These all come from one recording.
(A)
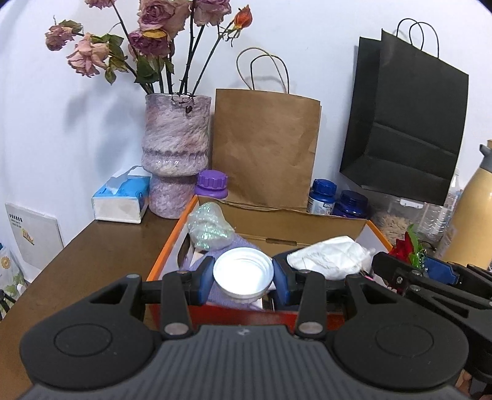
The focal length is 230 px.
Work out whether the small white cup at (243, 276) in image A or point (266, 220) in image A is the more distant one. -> point (266, 220) in image A
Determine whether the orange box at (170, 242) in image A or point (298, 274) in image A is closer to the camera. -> point (298, 274) in image A
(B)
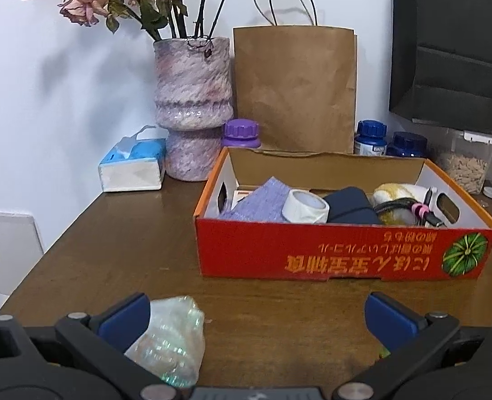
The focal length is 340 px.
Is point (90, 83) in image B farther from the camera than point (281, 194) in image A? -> yes
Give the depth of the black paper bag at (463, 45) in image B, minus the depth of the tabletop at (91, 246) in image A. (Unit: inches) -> 4.1 inches
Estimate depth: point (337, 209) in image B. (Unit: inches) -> 15.4 inches
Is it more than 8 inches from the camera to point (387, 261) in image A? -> no
